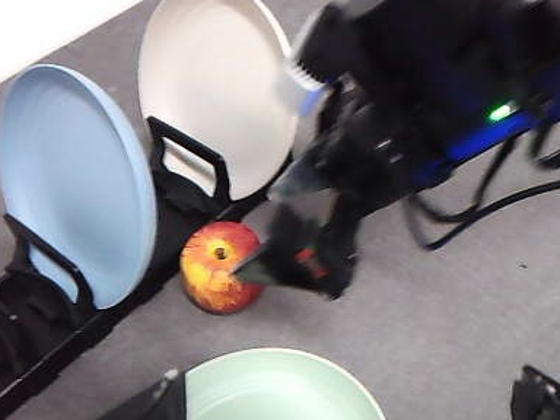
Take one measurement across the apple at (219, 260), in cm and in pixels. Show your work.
Physical size ~ 7.6 cm
Edge pixels: (217, 222), (223, 312)
Size in pixels = sqrt((223 - 217)**2 + (312 - 222)**2) = 90 px
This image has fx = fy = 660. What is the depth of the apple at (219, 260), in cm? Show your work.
Depth = focal length * physical size / size in pixels = 660 * 7.6 / 90 = 55.7 cm
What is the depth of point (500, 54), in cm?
31.2
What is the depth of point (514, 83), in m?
0.323
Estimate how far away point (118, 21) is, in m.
0.888
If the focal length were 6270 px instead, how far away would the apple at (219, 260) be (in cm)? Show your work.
Depth = focal length * physical size / size in pixels = 6270 * 7.6 / 90 = 529.5 cm
